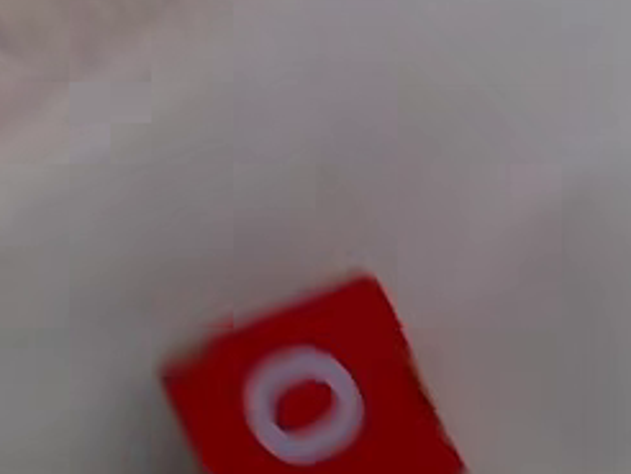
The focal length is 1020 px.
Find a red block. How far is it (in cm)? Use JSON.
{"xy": [311, 421], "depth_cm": 11.7}
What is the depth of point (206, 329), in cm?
12.6
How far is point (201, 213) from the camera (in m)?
0.13
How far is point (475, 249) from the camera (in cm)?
12.8
